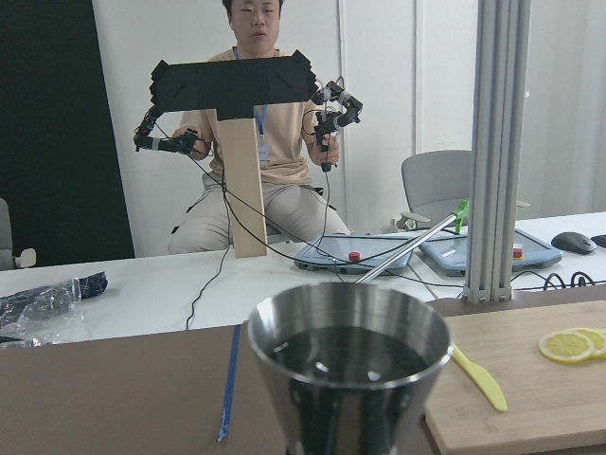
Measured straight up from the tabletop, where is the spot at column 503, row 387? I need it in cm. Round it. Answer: 2cm
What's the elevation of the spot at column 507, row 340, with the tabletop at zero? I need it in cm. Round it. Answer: 2cm
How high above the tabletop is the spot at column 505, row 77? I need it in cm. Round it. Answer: 35cm
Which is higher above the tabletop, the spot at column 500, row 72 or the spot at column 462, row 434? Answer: The spot at column 500, row 72
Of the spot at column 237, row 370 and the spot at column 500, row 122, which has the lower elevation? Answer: The spot at column 237, row 370
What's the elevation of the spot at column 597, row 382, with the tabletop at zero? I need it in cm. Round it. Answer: 2cm
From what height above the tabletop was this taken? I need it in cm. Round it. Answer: 32cm
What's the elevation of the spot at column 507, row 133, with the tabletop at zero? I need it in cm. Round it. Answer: 27cm
